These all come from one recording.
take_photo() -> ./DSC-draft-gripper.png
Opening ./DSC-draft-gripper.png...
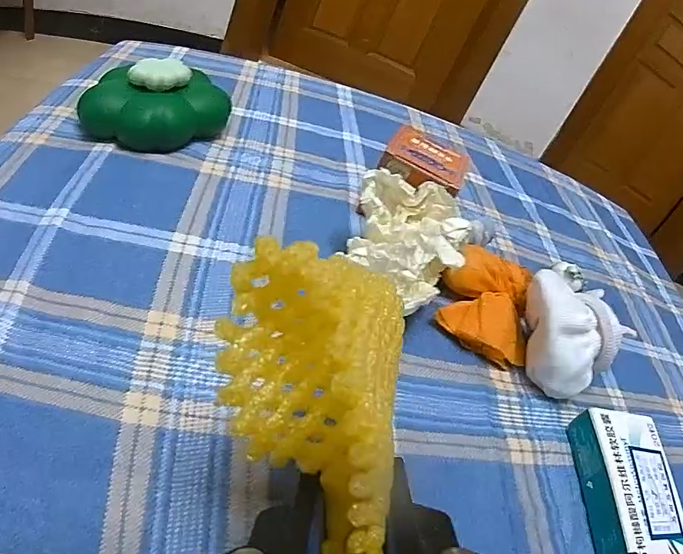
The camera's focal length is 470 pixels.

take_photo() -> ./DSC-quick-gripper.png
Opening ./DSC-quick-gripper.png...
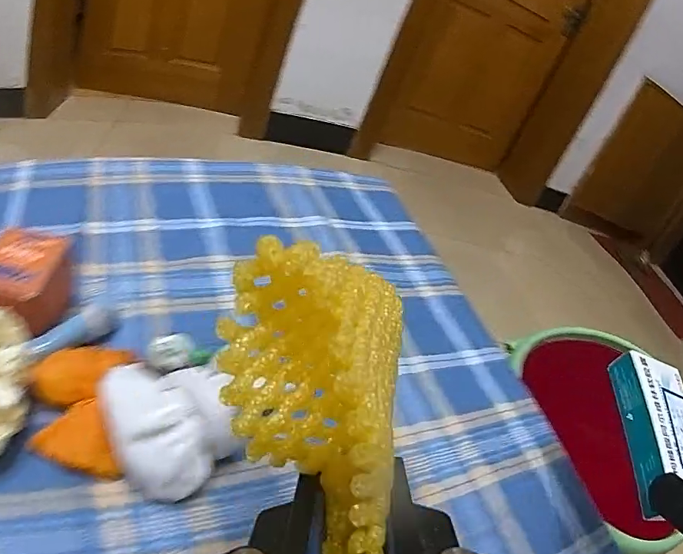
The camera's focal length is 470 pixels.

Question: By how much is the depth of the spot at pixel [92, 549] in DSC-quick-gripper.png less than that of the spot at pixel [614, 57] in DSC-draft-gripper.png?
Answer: 1.28m.

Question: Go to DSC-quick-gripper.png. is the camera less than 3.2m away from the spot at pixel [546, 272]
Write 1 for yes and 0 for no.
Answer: 1

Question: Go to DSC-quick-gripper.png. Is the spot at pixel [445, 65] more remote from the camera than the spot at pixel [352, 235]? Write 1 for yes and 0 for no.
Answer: 1

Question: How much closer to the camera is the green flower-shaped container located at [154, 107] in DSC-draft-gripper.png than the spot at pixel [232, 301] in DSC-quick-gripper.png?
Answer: 0.05m.

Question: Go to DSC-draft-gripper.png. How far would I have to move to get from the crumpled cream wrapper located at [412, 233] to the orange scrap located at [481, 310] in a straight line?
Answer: 0.05m.

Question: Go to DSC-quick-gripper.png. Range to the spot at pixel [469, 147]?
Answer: 2.25m.

